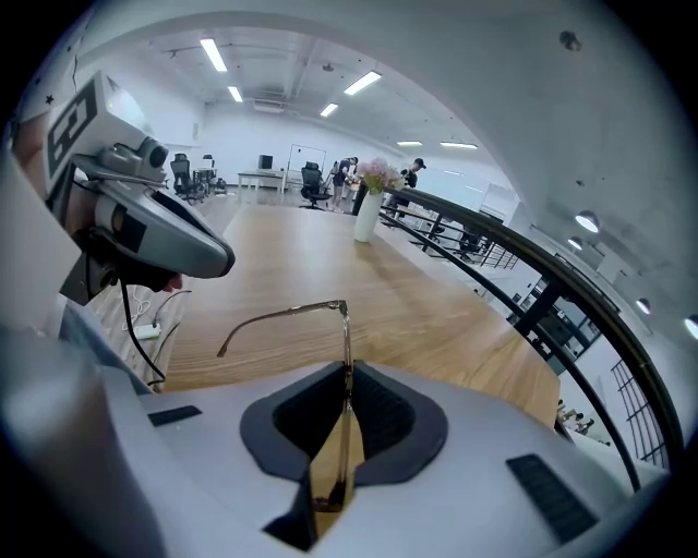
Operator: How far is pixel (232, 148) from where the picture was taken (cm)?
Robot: Around 372 cm.
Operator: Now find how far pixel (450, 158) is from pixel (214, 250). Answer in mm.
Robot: That's roughly 6204 mm.
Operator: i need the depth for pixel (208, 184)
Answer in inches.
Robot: 138 in, roughly.
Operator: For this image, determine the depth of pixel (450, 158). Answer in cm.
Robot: Maybe 391 cm.
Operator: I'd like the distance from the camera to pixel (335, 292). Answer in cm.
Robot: 33 cm or so.
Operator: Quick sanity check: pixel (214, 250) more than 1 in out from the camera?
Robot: Yes.
